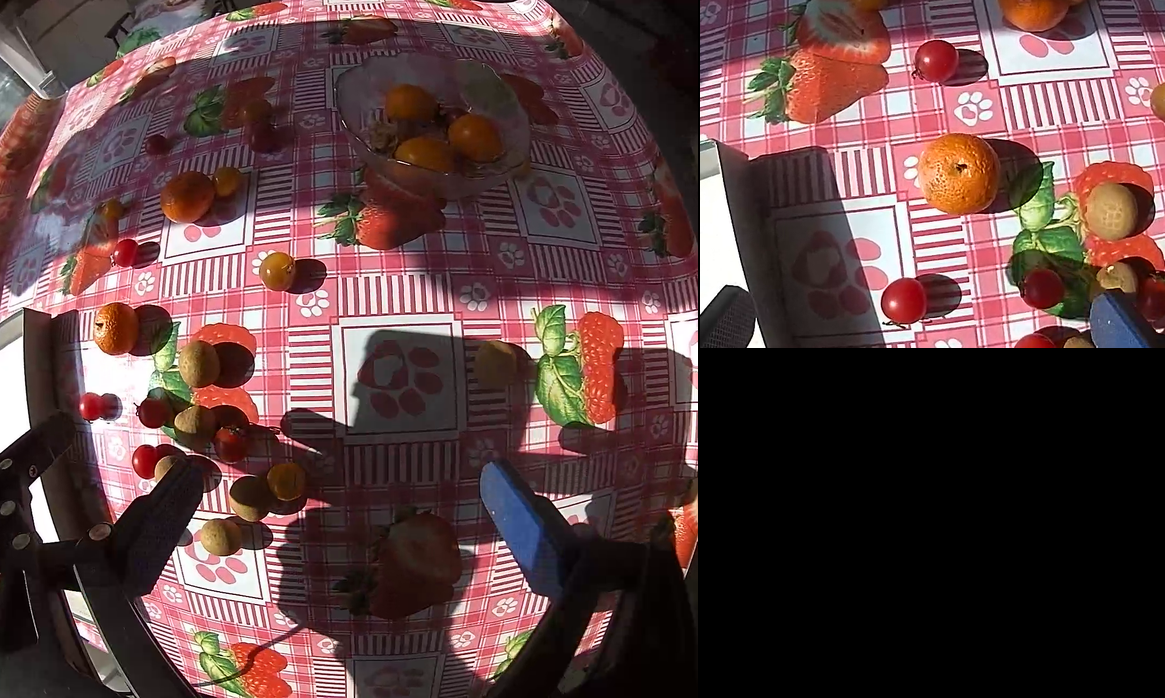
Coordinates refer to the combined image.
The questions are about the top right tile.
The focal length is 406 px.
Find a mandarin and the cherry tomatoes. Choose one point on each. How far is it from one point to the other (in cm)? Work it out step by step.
Mandarin: pixel (959, 173), depth: about 16.8 cm
Cherry tomatoes: pixel (904, 301), depth: about 17.3 cm
Gap in the image plane: about 6.1 cm
Depth gap = 17.3 - 16.8 = 0.5 cm
Total distance = sqrt(gap in the image plane^2 + depth gap^2) = sqrt(6.1^2 + 0.5^2) = 6.1 cm
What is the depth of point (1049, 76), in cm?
20.4
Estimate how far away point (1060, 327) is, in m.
0.182
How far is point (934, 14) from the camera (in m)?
0.213
